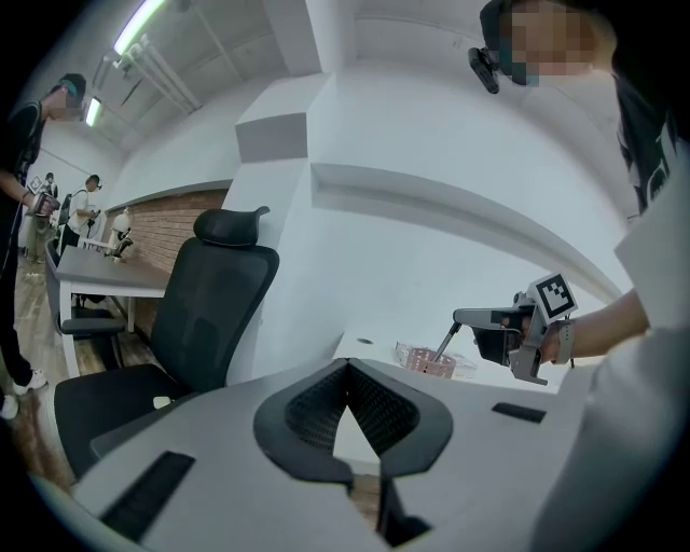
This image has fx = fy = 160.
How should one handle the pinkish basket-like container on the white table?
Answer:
Grasp it gently by its rim and keep it level so that nothing spills out.
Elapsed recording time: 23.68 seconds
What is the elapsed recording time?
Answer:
The elapsed recording time is 23.68 seconds.
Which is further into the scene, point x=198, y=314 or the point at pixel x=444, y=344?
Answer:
point x=198, y=314
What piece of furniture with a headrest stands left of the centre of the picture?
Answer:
A black office chair.
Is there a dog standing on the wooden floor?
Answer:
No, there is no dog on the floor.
